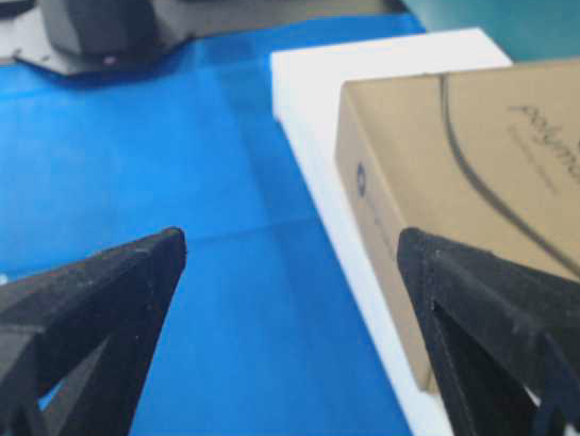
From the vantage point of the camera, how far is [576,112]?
464 millimetres

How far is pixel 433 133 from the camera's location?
445 mm

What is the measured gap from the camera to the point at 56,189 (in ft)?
1.970

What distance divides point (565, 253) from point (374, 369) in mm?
155

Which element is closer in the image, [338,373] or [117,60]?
[338,373]

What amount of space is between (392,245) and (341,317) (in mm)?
105

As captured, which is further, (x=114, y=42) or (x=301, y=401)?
(x=114, y=42)

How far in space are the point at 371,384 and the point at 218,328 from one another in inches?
4.45

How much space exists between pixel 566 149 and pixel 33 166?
0.448m

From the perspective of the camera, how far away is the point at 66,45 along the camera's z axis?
29.34 inches

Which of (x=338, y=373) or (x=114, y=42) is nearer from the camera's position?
(x=338, y=373)

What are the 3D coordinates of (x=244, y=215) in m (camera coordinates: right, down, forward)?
(-0.038, -0.002, 0.572)

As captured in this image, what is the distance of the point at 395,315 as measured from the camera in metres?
0.422

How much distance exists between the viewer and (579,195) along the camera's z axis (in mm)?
400

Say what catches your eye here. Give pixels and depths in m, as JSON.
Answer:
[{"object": "box", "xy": [481, 165], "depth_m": 0.420}]

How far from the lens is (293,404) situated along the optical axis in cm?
44.4

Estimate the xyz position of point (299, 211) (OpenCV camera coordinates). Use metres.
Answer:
(0.008, -0.005, 0.576)

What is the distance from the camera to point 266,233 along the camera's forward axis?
556mm
